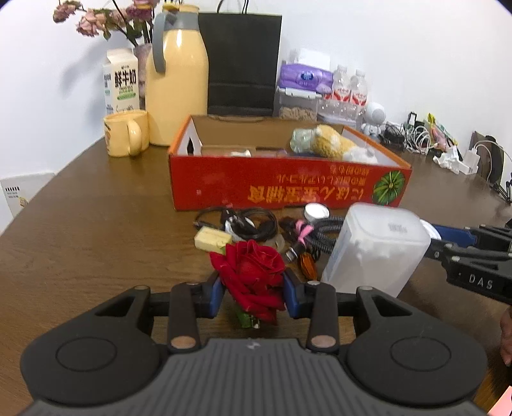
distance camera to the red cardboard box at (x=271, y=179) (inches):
10.4
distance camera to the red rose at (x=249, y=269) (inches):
5.2
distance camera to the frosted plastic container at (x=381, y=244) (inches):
5.1
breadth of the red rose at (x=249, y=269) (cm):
3.5
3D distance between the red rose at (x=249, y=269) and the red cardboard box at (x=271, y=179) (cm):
14.9
